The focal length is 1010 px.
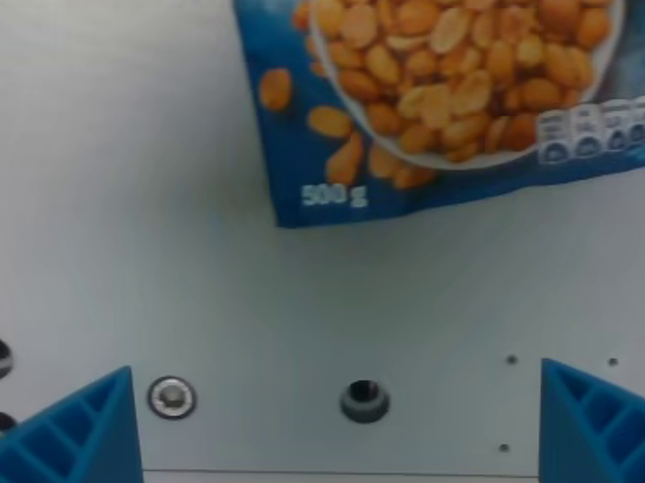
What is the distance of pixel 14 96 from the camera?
33.3 centimetres

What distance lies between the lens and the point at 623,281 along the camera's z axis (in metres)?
0.352

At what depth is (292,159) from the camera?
320 millimetres

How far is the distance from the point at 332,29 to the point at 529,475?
183mm

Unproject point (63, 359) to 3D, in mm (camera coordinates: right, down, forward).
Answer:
(-93, 42, 363)

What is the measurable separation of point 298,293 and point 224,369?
0.040m

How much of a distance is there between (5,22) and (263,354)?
13.8 cm

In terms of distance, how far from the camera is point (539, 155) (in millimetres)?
309

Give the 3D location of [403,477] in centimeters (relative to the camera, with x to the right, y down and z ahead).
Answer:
(3.0, 8.9, 37.8)

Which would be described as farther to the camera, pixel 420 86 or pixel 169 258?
pixel 169 258

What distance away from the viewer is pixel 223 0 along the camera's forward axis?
32.1 centimetres

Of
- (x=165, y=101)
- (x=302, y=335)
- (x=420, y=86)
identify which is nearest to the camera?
(x=420, y=86)

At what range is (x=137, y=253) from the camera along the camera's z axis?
0.350m

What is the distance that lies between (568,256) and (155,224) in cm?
14.1

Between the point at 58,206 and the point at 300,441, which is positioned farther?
the point at 300,441

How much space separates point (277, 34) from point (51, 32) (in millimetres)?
73

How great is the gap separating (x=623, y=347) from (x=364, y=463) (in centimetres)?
10.3

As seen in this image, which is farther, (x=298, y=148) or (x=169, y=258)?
(x=169, y=258)

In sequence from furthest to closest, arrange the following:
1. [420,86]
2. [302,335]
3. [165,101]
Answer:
[302,335] > [165,101] > [420,86]

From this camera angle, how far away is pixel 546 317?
1.169ft

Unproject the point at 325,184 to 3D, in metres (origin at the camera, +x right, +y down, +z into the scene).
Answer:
(0.001, -0.018, 0.319)

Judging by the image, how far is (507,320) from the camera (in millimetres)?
357

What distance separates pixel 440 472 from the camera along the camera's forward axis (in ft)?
1.238
